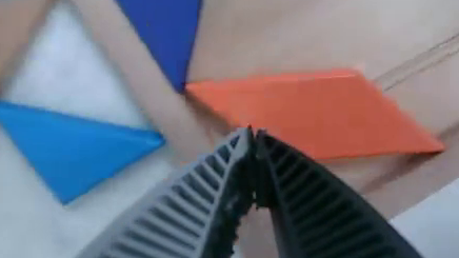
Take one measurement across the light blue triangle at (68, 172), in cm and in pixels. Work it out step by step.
Physical size ≈ 2.5 cm
Edges: (62, 203), (79, 116)
Apparent size = √((79 - 62)² + (203 - 116)²) = 89 px
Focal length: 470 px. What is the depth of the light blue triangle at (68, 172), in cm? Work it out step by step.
Distance from the camera = focal length · physical size / apparent size = 470 · 2.5 / 89 = 13.2 cm
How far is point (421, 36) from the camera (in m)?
0.138
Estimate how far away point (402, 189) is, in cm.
13.9
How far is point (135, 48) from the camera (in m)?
0.132
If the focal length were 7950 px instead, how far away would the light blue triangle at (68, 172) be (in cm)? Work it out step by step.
Distance from the camera = focal length · physical size / apparent size = 7950 · 2.5 / 89 = 223.3 cm
